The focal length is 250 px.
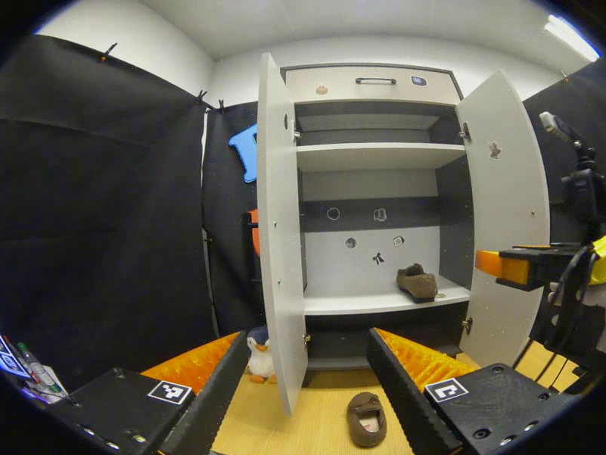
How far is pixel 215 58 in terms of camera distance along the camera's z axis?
1644 millimetres

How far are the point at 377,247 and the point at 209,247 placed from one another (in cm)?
90.5

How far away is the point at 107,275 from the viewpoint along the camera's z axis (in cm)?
67.0

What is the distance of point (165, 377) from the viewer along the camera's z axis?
0.08 metres

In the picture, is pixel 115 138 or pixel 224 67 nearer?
pixel 115 138

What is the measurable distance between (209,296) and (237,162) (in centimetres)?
87.7

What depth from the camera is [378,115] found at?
653mm

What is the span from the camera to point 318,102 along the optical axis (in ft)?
1.90

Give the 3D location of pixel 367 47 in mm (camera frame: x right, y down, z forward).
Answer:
(555, -1803, 1507)

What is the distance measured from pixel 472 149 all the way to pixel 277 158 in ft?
1.61

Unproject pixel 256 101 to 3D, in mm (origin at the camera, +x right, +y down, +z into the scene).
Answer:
(-283, -848, 1245)

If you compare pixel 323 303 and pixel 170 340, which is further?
pixel 170 340

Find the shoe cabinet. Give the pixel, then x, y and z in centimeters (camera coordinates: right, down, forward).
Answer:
(376, 88), at (20.2, -43.8, 54.9)

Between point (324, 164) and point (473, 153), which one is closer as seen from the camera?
point (473, 153)

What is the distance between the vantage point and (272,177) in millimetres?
363

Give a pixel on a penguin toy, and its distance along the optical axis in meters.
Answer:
(259,347), 0.716 meters

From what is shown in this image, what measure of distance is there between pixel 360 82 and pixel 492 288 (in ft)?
2.27

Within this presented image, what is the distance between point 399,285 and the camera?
65.9 centimetres

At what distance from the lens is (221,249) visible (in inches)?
49.57
